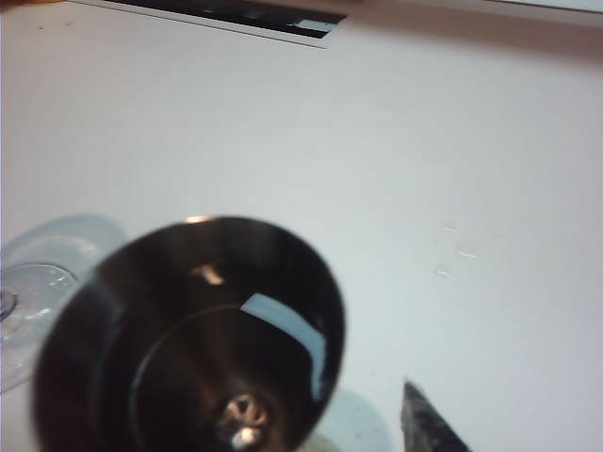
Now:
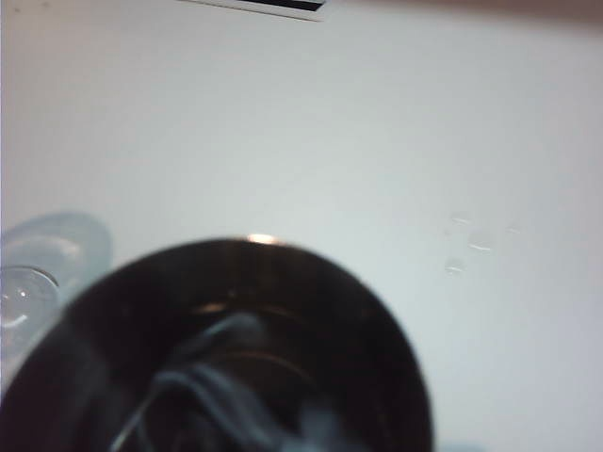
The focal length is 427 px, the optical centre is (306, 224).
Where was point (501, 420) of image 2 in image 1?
[481, 407]
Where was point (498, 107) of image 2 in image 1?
[487, 129]
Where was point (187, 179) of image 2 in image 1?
[197, 187]
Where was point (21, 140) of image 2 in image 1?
[42, 149]
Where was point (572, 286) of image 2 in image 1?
[549, 290]
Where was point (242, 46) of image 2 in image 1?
[251, 68]
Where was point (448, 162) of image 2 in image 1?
[439, 177]
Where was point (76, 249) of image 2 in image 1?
[92, 249]
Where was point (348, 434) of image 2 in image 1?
moved
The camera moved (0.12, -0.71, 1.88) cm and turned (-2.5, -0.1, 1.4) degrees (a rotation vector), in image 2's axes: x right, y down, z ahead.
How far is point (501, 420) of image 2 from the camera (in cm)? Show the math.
Same point in image 1: (481, 407)
Lens distortion: small
With the camera's turn undone = (481, 407) rotated by (2.5, 0.1, -1.4) degrees = (483, 381)
Disparity in y = 381 - 420 = -39 px
Pixels from centre = 381 - 224 = 157 px
Depth = (focal length * move down - pixels from centre * move ahead) / disparity = (427 * (-0.71) - 157 * 1.88) / (-39) = (-303.17 - 295.16) / (-39) = -598.33 / (-39) = 15.3 cm
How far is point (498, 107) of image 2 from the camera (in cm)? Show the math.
Same point in image 1: (487, 129)
Lens distortion: small
With the camera's turn undone = (487, 129) rotated by (2.5, 0.1, -1.4) degrees = (487, 105)
Disparity in x = 487 - 498 = -11 px
Pixels from centre = 487 - 306 = 181 px
Depth = (focal length * move right - pixels from centre * move ahead) / disparity = (427 * 0.12 - 181 * 1.88) / (-11) = (51.24 - 340.28) / (-11) = -289.04 / (-11) = 26.3 cm
